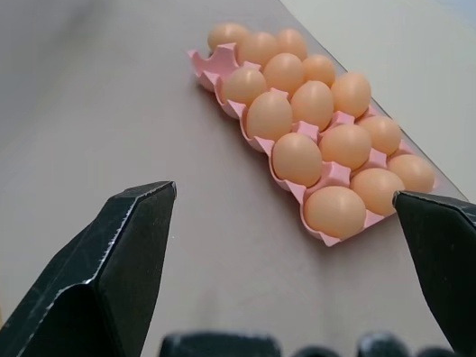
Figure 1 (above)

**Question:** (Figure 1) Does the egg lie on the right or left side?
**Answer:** Right

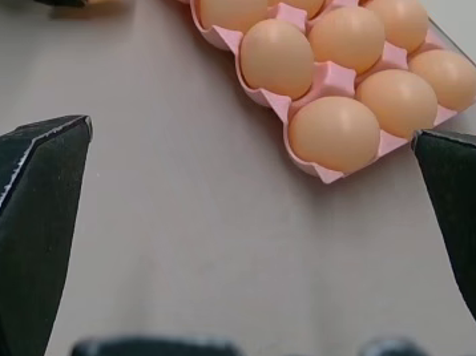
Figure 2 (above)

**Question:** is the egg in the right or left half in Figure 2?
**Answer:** Right

